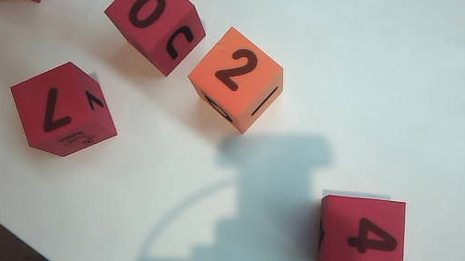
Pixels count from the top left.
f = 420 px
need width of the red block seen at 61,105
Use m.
0.067 meters

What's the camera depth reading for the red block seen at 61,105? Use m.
0.313 meters

